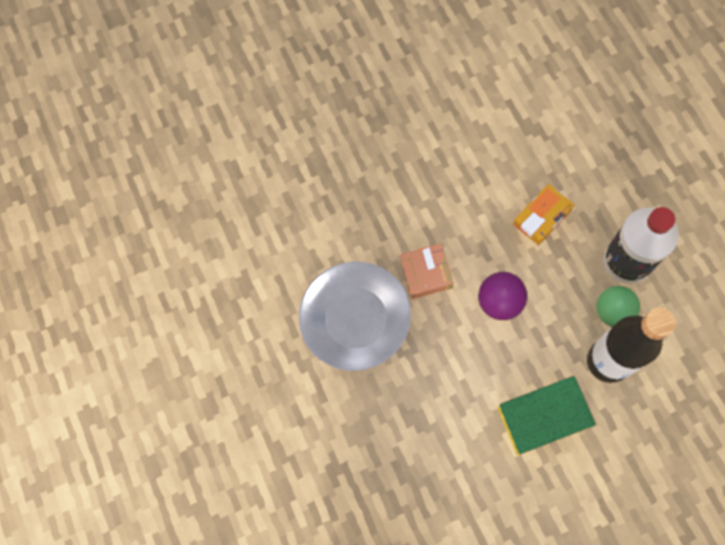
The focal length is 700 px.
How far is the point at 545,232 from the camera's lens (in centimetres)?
95.5

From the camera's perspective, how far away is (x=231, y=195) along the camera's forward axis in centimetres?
105.0

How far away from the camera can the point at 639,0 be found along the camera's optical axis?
42.25 inches

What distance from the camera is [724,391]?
2.909 feet

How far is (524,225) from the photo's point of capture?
0.962 meters

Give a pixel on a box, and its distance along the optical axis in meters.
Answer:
(427, 271), 0.956 meters

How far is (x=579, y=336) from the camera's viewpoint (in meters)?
0.930

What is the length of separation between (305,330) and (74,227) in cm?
38.8

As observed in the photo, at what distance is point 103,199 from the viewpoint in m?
1.070

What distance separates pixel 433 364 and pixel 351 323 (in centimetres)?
12.7

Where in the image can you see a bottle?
(629, 345)

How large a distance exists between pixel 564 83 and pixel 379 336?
0.474m

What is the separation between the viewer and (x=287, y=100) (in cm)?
108.7

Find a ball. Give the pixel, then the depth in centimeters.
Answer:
[502,295], 89.2 centimeters

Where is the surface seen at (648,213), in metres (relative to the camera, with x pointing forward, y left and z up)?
(0.833, -0.349, 0.072)

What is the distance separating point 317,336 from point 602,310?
0.385m

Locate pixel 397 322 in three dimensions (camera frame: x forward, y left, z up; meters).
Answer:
(0.951, -0.049, -0.069)
